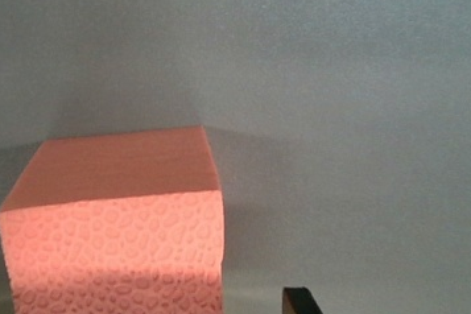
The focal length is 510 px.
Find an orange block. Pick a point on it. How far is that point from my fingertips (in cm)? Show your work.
Where the fingertips would meet: pixel (133, 298), depth ≈ 16.4 cm
Orange block: pixel (108, 219), depth ≈ 13.1 cm
Forward = object depth − fingertip depth = 13.1 − 16.4 = -3.3 cm
Right of the fingertips ≈ -0.4 cm
Down from the fingertips ≈ -3.2 cm
Total distance = √(forward² + right² + down²) = √((-3.3)² + (-0.4)² + (-3.2)²) = 4.6 cm
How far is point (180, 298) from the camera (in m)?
0.133
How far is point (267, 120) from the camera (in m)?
0.188
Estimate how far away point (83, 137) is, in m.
0.188
